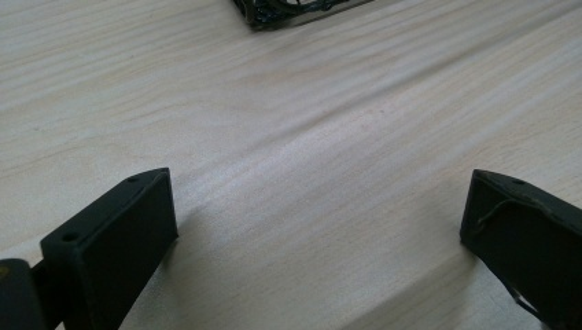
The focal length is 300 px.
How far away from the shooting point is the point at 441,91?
4.97 inches

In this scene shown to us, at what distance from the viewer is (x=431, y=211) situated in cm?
10.4

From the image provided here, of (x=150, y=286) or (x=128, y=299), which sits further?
(x=150, y=286)

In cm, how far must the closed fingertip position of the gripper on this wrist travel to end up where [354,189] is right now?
1.5

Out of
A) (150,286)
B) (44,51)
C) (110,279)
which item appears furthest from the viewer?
(44,51)

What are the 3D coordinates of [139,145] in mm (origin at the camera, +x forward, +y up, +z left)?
(116, 8, 59)

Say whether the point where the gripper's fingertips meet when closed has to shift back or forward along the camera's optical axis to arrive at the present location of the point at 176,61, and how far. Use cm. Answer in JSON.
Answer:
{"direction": "forward", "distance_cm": 2.1}

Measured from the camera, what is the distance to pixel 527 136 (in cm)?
11.7

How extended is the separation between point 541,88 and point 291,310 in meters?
0.137

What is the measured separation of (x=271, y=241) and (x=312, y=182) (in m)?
0.026

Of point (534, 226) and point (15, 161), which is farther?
point (15, 161)

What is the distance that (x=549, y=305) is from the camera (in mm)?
61

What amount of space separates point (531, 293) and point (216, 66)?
13.1 centimetres

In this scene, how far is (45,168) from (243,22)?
0.343ft

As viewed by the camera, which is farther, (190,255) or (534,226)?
(190,255)

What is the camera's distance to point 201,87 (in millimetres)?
128

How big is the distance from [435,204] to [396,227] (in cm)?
1.7

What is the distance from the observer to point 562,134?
117 mm

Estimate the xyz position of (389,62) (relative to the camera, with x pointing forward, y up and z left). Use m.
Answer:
(0.133, 0.046, -0.044)

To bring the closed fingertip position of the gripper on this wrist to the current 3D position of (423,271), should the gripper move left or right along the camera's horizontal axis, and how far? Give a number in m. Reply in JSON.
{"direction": "right", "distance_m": 0.033}

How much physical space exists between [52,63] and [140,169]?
74 mm

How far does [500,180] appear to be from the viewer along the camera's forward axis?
7.3cm

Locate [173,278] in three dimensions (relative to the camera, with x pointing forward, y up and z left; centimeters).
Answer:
(9.5, -3.6, 3.8)

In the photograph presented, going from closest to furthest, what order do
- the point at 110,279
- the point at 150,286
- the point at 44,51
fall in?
the point at 110,279 < the point at 150,286 < the point at 44,51

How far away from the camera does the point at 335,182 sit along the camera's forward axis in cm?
10.9

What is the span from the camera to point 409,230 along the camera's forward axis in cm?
10.1

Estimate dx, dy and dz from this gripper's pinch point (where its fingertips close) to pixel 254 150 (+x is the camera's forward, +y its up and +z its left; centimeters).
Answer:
(0.1, 1.3, 2.4)
